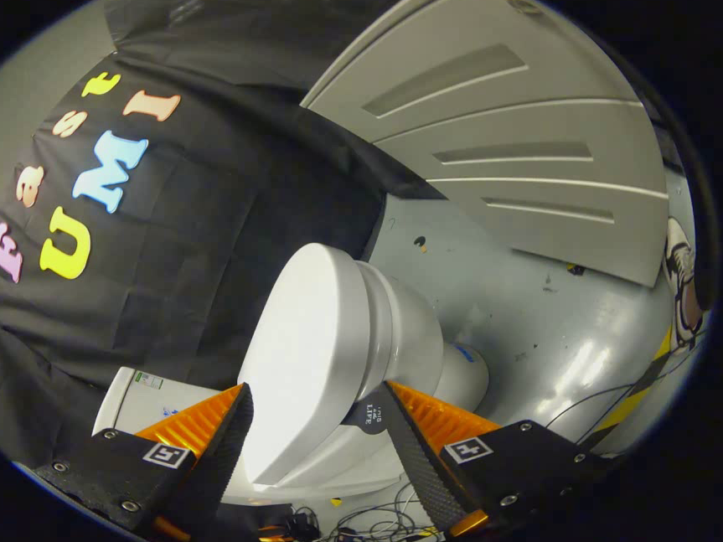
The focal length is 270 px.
how far the floor at (529, 312) from point (187, 362)
130.9cm

In this picture, how far from the camera is the floor at (529, 312)?
54.9cm

How far does the camera sit from point (187, 362)?
97.2cm

I want to know how far point (281, 256) is from the camera.
118.8cm

Measure the straight-line distance from point (281, 256) to point (369, 182).
60.4cm

From where this photo was taken, how far away is point (369, 182)?
128.9cm

Distance of point (243, 321) from camera < 66cm?
no

What distance separates point (265, 209) from the camera?
112.0cm

